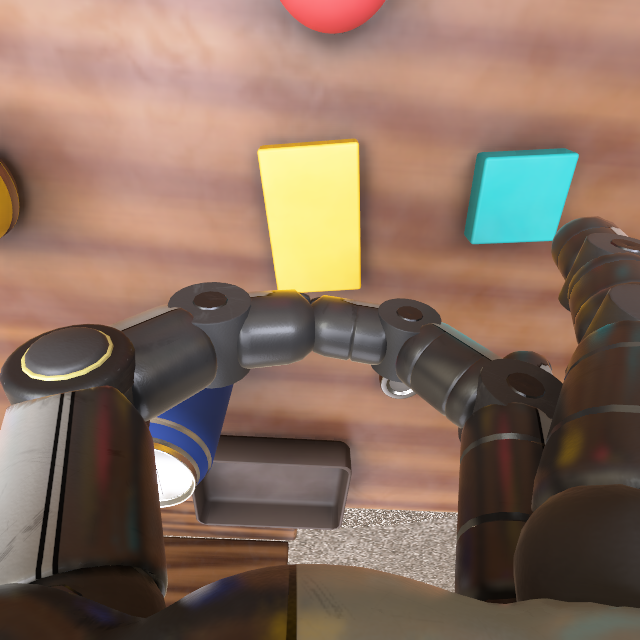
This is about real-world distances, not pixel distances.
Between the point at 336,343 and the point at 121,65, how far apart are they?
0.615ft

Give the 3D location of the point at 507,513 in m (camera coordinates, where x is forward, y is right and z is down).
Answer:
(0.076, 0.036, 0.037)

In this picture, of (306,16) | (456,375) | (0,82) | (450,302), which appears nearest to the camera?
(456,375)

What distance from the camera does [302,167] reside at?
218 mm

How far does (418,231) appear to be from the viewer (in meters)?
0.25

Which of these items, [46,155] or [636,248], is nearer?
[636,248]

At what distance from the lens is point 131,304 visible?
0.28 m

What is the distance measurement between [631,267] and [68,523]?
133mm

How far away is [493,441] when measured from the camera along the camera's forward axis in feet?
0.30

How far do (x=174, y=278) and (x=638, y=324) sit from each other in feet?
0.83

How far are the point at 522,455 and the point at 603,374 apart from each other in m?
0.03

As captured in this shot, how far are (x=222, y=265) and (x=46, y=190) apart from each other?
0.11 metres

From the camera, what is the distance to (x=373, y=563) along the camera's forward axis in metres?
2.07

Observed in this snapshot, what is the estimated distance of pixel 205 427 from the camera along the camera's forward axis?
0.23 meters

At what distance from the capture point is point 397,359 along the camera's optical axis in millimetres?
127

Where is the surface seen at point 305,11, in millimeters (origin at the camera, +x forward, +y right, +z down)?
(158, -6, -123)

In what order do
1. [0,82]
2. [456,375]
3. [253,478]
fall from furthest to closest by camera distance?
[253,478] → [0,82] → [456,375]

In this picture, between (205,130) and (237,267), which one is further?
(237,267)

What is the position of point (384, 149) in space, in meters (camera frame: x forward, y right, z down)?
(0.225, 0.036, -0.096)

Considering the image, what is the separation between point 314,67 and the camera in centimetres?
20.3

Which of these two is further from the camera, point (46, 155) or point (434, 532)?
point (434, 532)

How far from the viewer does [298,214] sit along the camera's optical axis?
23.2cm

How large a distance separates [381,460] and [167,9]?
363mm
